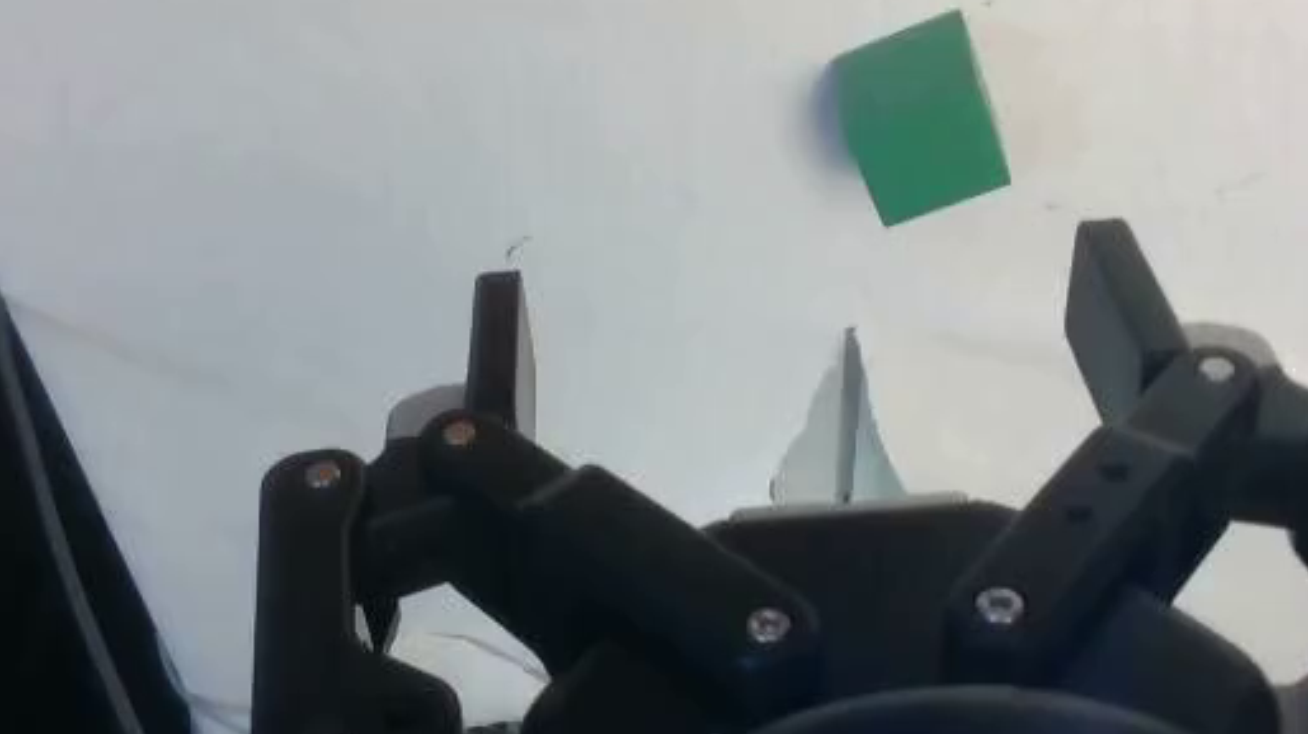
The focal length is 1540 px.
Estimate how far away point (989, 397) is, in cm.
72.5
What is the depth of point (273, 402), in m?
0.738
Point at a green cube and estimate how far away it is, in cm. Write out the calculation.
Position in the image: (923, 115)
Endpoints: (890, 38), (946, 204)
Span in pixels = sqrt((946 - 890)**2 + (204 - 38)**2) = 175 px
Real span ~ 6.6 cm
Distance from the camera = focal length * real span / span in pixels = 1540 * 6.6 / 175 = 58.1 cm
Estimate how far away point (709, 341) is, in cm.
70.3
